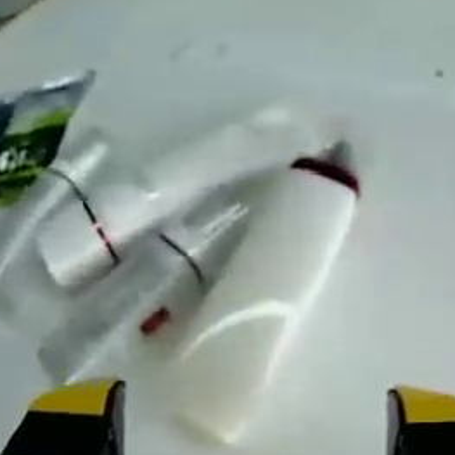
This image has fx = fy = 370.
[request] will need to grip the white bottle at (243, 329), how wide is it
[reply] 3.6cm.
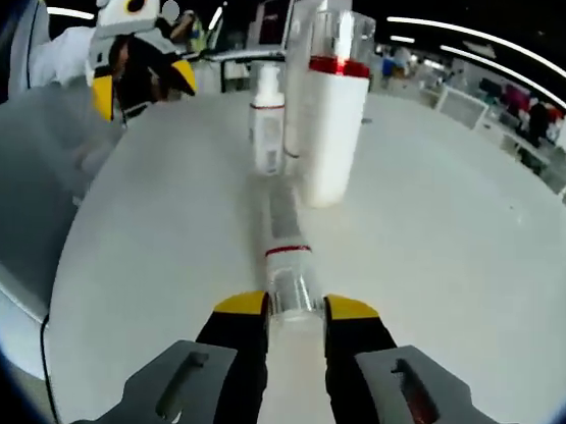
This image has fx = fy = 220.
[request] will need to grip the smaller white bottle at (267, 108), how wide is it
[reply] 2.9cm.
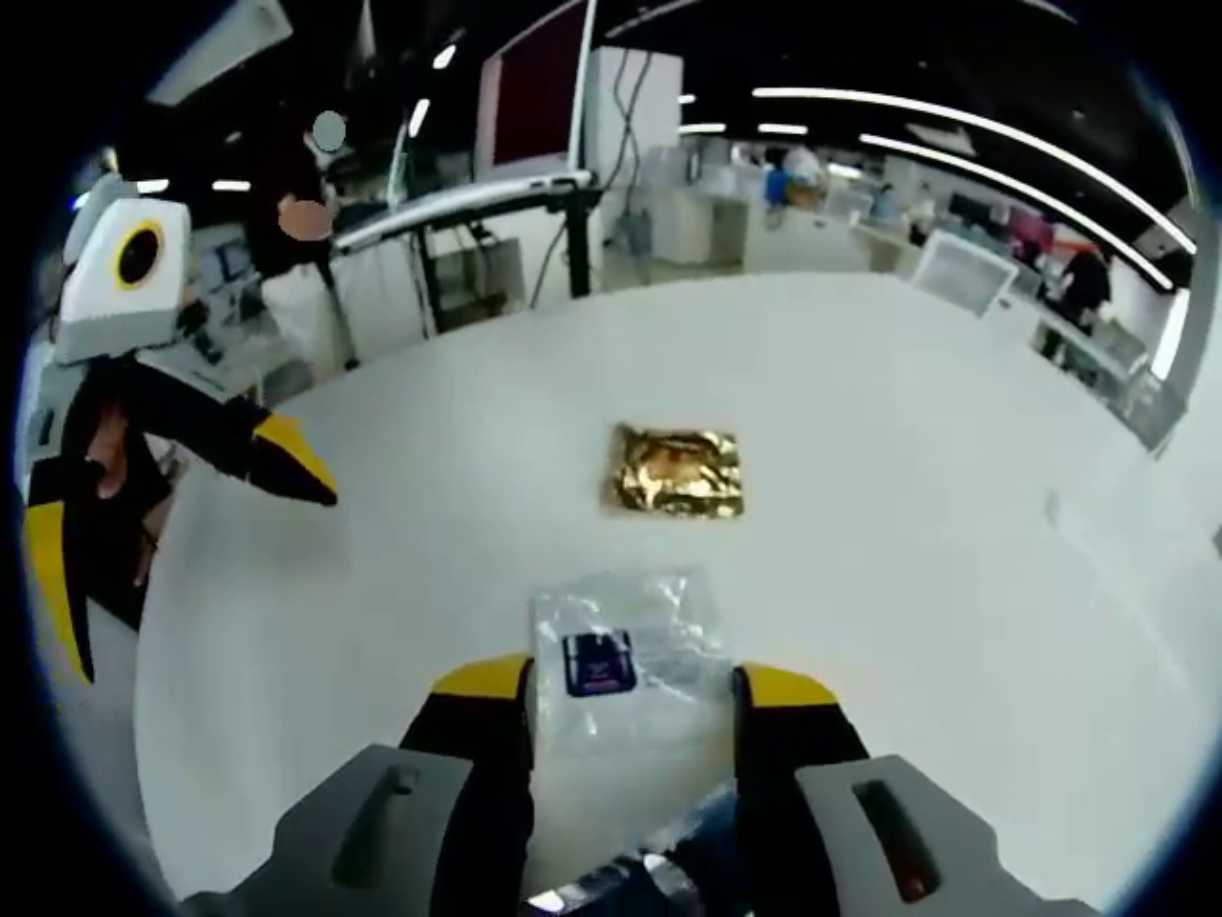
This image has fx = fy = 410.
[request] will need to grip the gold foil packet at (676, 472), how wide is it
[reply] 6.1cm.
